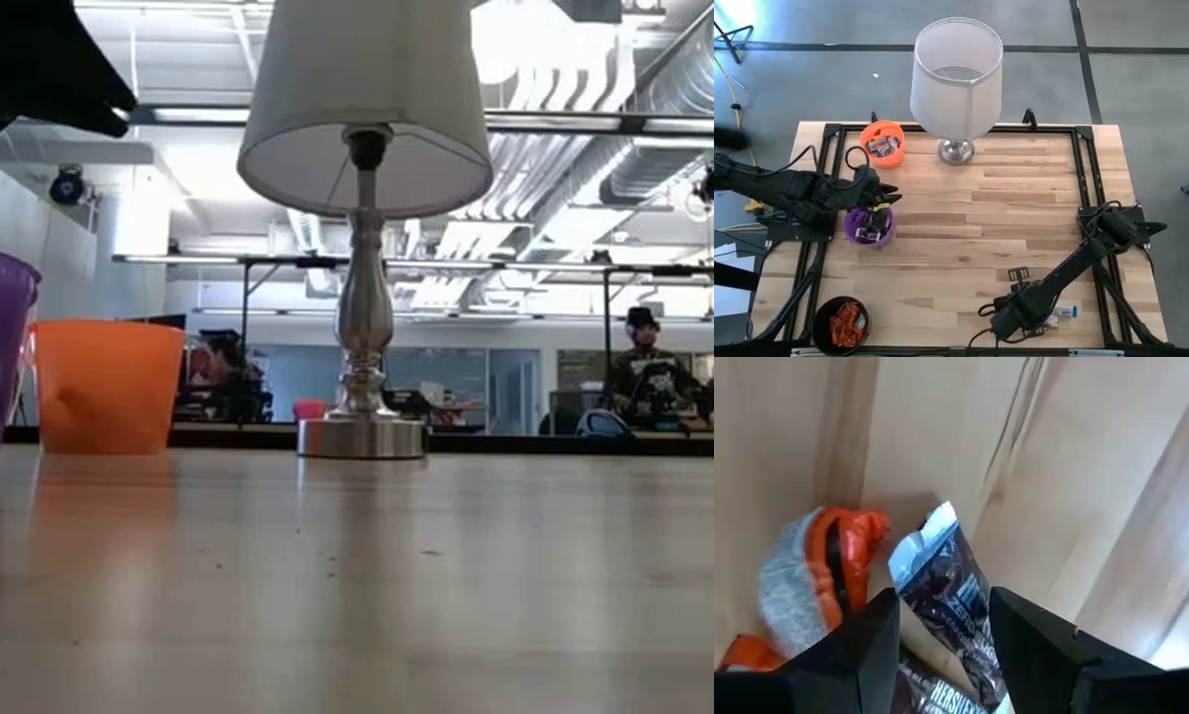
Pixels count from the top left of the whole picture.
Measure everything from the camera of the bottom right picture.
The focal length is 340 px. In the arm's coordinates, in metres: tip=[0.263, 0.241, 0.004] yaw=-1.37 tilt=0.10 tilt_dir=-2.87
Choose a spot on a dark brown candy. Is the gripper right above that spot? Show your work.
Dark brown candy: at (944, 587)
Going straight down, the gripper lands at: (951, 601)
Error right in the picture ≈ -0.003 m
Error up in the picture ≈ 0.009 m
Picture right, in the arm's axes = (cos(yaw), sin(yaw)) = (cos(-1.37), sin(-1.37)) = (0.199, -0.980)
Picture up, in the arm's axes = (-sin(yaw), cos(yaw)) = (0.980, 0.199)
Move = error right × picture right + error up × picture up = -0.003 × (0.199, -0.980) + 0.009 × (0.980, 0.199) = (0.008, 0.005) m
Target = tip + move = (0.263, 0.241) + (0.008, 0.005) = (0.271, 0.246) m
Length of the move = √(0.008² + 0.005²) = 0.009 m
Lined up (within 0.02 m)? 0.009 < 0.02, so yes
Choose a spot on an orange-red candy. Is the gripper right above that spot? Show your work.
Orange-red candy: at (820, 568)
Going straight down, the gripper lands at: (951, 601)
Error right in the picture ≈ -0.037 m
Error up in the picture ≈ 0.018 m
Picture right, in the arm's axes = (cos(yaw), sin(yaw)) = (cos(-1.37), sin(-1.37)) = (0.199, -0.980)
Picture up, in the arm's axes = (-sin(yaw), cos(yaw)) = (0.980, 0.199)
Move = error right × picture right + error up × picture up = -0.037 × (0.199, -0.980) + 0.018 × (0.980, 0.199) = (0.010, 0.040) m
Target = tip + move = (0.263, 0.241) + (0.010, 0.040) = (0.273, 0.281) m
Length of the move = √(0.010² + 0.040²) = 0.041 m
Lined up (within 0.02 m)? 0.041 ≥ 0.02, so no
